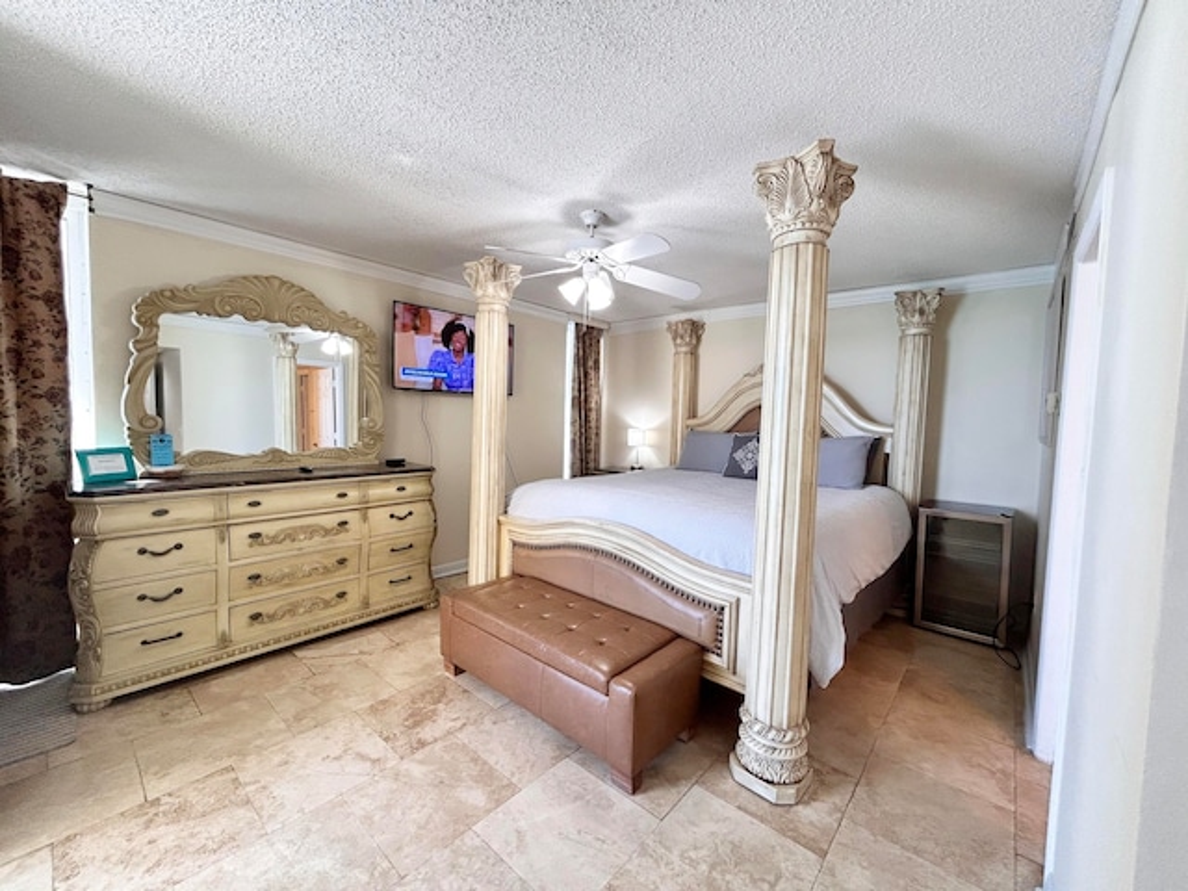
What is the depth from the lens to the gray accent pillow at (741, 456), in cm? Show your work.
Opposite edges: (741, 433), (741, 478)
Real span across the line of sight: about 34.5 cm
Apparent span = 478 - 433 = 45 px
Focal length: about 480 px
Distance = focal length * real span / apparent span = 480 * 34.5 / 45 = 368.0 cm
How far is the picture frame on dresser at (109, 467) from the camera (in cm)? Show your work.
Opposite edges: (80, 469), (135, 462)
Real span across the line of sight: about 27.5 cm
Apparent span = sqrt((135 - 80)^2 + (469 - 462)^2) = 55 px
Distance = focal length * real span / apparent span = 480 * 27.5 / 55 = 240.0 cm
